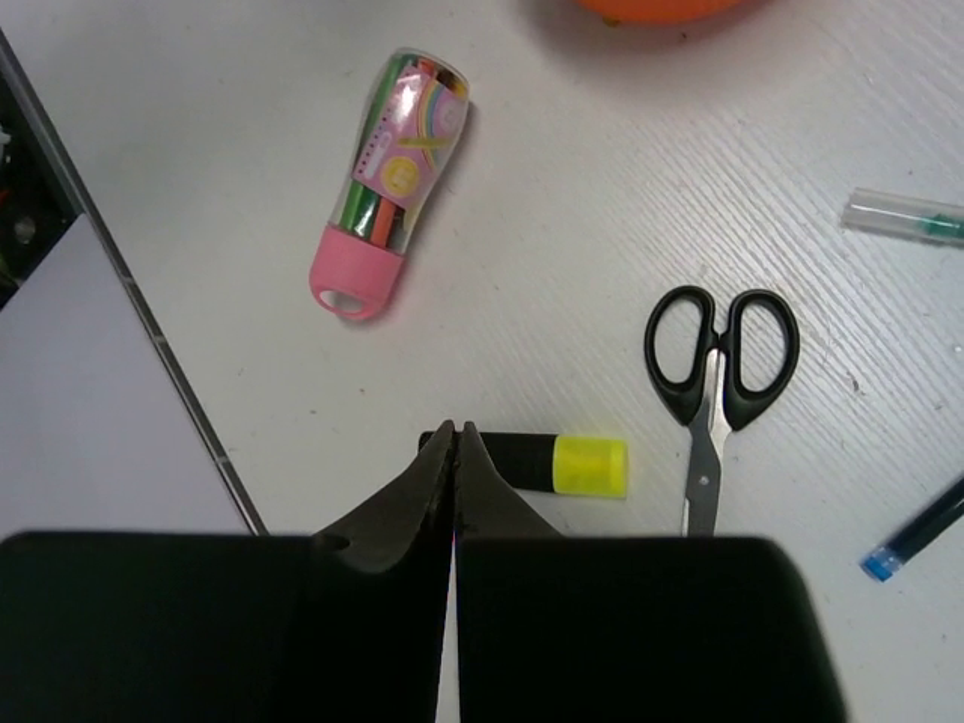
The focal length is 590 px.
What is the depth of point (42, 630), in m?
0.030
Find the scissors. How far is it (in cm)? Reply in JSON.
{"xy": [711, 402], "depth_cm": 26.2}
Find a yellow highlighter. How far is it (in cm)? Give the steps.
Pixel: (539, 463)
Endpoints: (552, 492), (556, 436)
Span in the image = sqrt((556 - 552)**2 + (492 - 436)**2) = 56 px
Actual span ~ 2.6 cm
Distance = focal length * actual span / span in the image = 590 * 2.6 / 56 = 27.4 cm
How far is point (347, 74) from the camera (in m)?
0.348
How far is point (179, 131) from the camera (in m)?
0.395
